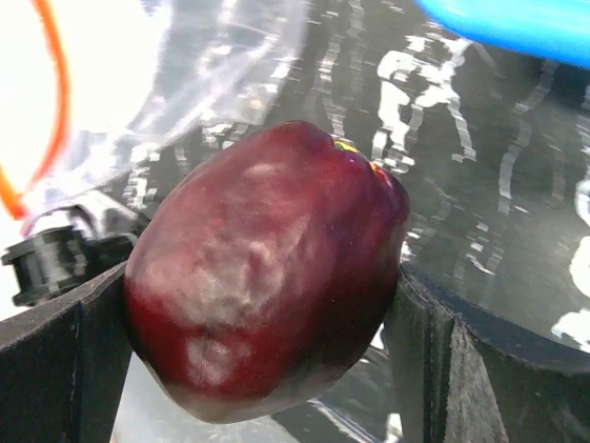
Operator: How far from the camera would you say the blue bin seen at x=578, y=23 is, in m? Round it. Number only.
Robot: 0.13
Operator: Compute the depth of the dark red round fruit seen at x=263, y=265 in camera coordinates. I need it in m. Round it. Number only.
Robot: 0.10
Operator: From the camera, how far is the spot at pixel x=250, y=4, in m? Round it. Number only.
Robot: 0.39
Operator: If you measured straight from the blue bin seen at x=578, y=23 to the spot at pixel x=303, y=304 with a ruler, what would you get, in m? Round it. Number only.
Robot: 0.11
